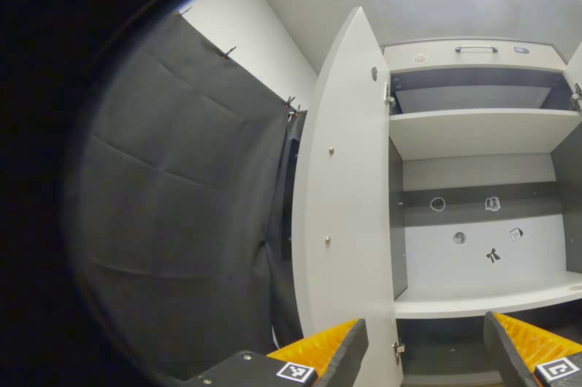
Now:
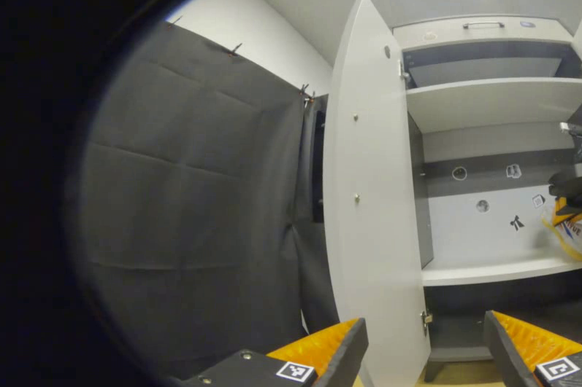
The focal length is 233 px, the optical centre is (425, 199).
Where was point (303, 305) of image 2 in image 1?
[274, 323]
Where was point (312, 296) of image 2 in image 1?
[283, 314]
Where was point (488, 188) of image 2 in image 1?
[465, 220]
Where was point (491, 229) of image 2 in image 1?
[466, 262]
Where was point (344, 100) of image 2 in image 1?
[321, 128]
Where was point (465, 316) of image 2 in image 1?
[441, 344]
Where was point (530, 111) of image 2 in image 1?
[514, 143]
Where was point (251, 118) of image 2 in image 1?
[235, 127]
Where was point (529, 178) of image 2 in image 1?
[508, 211]
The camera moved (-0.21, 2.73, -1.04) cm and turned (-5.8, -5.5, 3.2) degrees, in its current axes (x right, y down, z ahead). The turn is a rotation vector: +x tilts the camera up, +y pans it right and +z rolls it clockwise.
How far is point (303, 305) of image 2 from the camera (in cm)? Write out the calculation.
Same point in image 1: (274, 323)
Lens distortion: too large to triangulate
Depth by eye ≈ 63.9 cm
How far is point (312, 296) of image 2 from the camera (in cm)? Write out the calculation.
Same point in image 1: (283, 314)
Lens distortion: too large to triangulate
Depth by eye ≈ 64.2 cm
